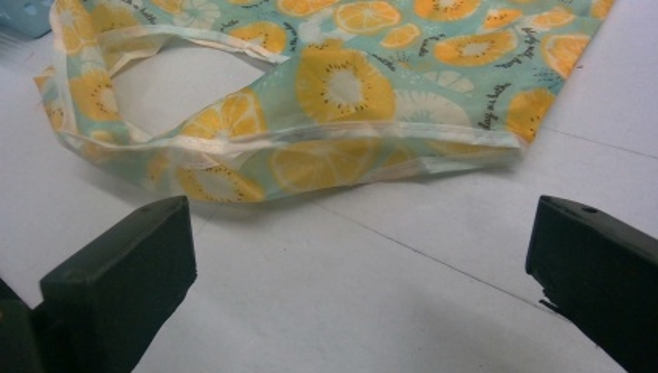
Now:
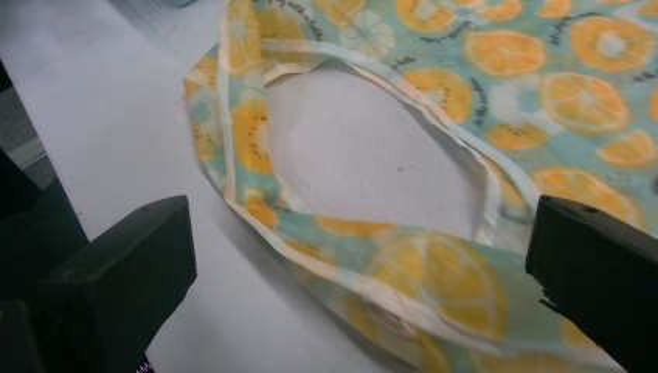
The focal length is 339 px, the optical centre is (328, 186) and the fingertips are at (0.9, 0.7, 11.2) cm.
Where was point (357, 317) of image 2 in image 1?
[186, 181]
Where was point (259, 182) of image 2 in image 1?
[106, 126]
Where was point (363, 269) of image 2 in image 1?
[175, 135]
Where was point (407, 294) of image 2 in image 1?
[206, 138]
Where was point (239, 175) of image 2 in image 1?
[82, 121]
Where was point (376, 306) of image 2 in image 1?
[185, 154]
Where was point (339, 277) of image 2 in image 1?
[154, 145]
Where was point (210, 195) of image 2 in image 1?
[72, 159]
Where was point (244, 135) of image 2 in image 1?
[86, 96]
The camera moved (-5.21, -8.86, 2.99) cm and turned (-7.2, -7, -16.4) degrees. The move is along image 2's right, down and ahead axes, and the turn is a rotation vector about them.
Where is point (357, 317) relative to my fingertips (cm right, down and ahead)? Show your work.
In image 1: (186, 181)
Lens distortion: small
With the camera's turn undone = (186, 181) rotated by (7.2, 7, 16.4) degrees = (243, 106)
Disparity in y = 106 - 317 = -211 px
Pixels from centre = 106 - 186 = -80 px
Depth = (focal length × move down - pixels from centre × move ahead) / disparity = (339 × (-8.86) - (-80) × 2.99) / (-211) = (-3003.54 - (-239.2)) / (-211) = -2764.34 / (-211) = 13.1 cm
Right of the camera = (x - centre x) × depth / focal length = (357 - 328) × 13.1 / 339 = 1.1 cm
Down from the camera = (y - centre y) × depth / focal length = (317 - 186) × 13.1 / 339 = 5.1 cm
Offset = (right, down, depth) - fingertips = (1.1, 5.1, 13.1) - (0.9, 0.7, 11.2) = (0.2, 4.4, 1.9) cm
Would closing now pinch that exact spot? no
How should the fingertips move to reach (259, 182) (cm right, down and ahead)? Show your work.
In image 1: (106, 126)
Lens distortion: small
With the camera's turn undone = (106, 126) rotated by (7.2, 7, 16.4) degrees = (184, 33)
Disparity in y = 33 - 182 = -149 px
Pixels from centre = 33 - 186 = -153 px
Depth = (focal length × move down - pixels from centre × move ahead) / disparity = (339 × (-8.86) - (-153) × 2.99) / (-149) = (-3003.54 - (-457.47)) / (-149) = -2546.07 / (-149) = 17.1 cm
Right of the camera = (x - centre x) × depth / focal length = (259 - 328) × 17.1 / 339 = -3.5 cm
Down from the camera = (y - centre y) × depth / focal length = (182 - 186) × 17.1 / 339 = -0.2 cm
Offset = (right, down, depth) - fingertips = (-3.5, -0.2, 17.1) - (0.9, 0.7, 11.2) = (-4.4, -0.9, 5.9) cm
Would closing now pinch that exact spot? no
